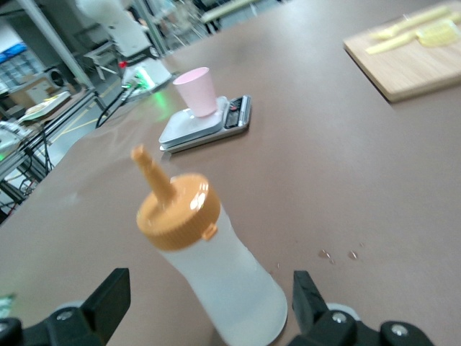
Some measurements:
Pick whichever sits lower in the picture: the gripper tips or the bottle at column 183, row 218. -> The gripper tips are lower in the picture.
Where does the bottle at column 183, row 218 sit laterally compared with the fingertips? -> My estimate is 1.7 centimeters to the left.
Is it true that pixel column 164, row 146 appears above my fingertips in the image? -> Yes.
